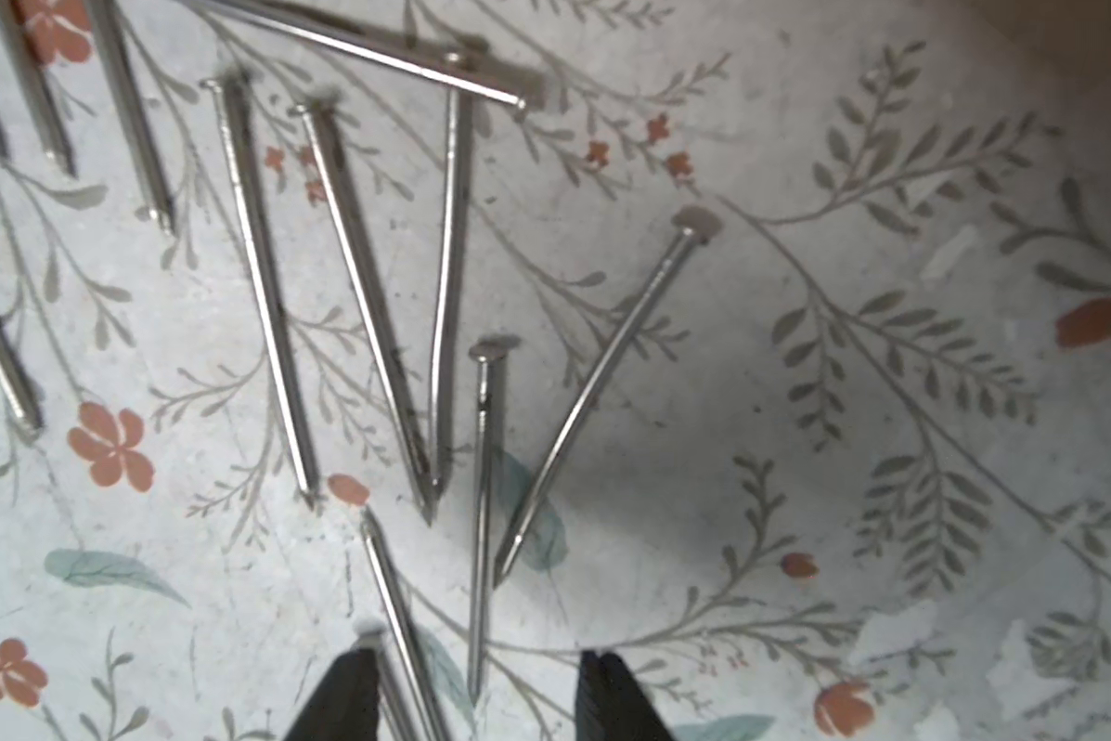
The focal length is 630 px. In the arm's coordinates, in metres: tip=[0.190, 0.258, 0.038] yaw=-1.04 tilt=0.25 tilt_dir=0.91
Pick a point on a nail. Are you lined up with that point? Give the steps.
Nail: pixel (699, 222)
Where the gripper would land: (503, 565)
Error right in the image: about 0.032 m
Error up in the image: about 0.064 m
Image right, in the arm's axes = (cos(yaw), sin(yaw)) = (cos(-1.04), sin(-1.04)) = (0.506, -0.862)
Image up, in the arm's axes = (-sin(yaw), cos(yaw)) = (0.862, 0.506)
Move = error right * image right + error up * image up = 0.032 * (0.506, -0.862) + 0.064 * (0.862, 0.506) = (0.071, 0.005) m
New position = tip + move = (0.190, 0.258) + (0.071, 0.005) = (0.261, 0.263) m
Distance to move = sqrt(0.071^2 + 0.005^2) = 0.071 m
Lined up (within 0.02 m)? 0.071 >= 0.02, so no
